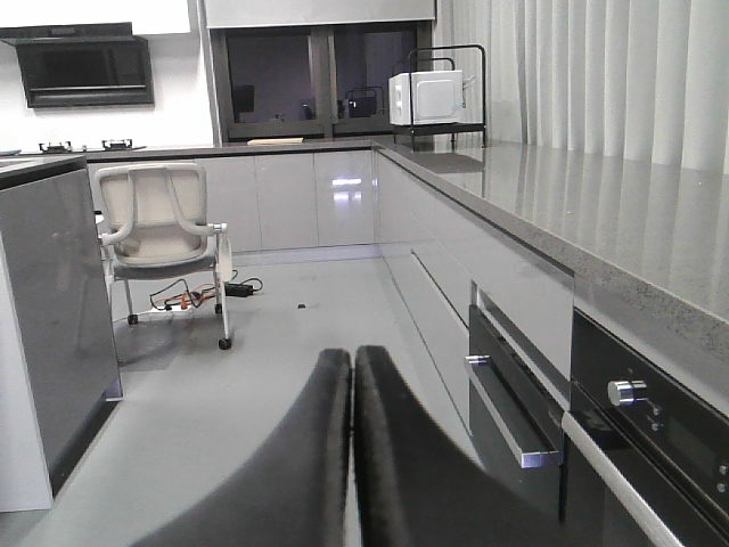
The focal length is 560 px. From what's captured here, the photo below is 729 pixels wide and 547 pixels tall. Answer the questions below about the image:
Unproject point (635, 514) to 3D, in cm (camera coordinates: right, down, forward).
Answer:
(34.1, 32.5, 68.5)

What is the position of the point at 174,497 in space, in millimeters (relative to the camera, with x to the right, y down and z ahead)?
(-482, 687, 1544)

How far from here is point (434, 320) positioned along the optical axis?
2093mm

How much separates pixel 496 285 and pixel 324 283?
2.226m

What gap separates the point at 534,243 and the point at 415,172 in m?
1.147

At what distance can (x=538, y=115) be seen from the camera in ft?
8.352

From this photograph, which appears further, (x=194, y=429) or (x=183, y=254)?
(x=183, y=254)

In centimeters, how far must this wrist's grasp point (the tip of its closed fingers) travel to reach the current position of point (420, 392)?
200.3

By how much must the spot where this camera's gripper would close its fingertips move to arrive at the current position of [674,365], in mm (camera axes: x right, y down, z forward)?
(354, 102, 504)

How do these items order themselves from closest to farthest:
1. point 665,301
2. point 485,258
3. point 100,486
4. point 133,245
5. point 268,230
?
point 665,301, point 485,258, point 100,486, point 133,245, point 268,230

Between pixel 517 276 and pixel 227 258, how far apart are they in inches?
68.55

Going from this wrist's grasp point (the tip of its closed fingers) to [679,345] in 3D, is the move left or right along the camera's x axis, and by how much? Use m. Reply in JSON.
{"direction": "right", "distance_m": 0.351}

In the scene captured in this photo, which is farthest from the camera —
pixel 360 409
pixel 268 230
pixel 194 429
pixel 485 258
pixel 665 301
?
pixel 268 230

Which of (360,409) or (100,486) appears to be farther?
(100,486)

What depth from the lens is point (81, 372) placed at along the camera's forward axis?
184.1 centimetres

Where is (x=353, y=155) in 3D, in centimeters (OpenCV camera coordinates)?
(1.1, -59.1, 370.6)

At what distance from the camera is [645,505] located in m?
0.666

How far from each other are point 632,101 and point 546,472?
1.275 meters

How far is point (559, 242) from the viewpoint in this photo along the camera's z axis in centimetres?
86.6

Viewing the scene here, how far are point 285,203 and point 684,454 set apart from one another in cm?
332.3

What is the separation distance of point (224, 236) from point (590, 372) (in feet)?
6.381

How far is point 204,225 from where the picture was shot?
2524mm

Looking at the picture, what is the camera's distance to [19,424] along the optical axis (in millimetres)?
1509

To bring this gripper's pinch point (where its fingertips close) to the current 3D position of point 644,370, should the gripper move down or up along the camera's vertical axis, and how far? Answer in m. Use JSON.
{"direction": "down", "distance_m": 0.122}

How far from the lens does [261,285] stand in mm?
3494

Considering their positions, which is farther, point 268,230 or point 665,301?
point 268,230

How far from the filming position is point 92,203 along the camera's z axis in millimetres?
2046
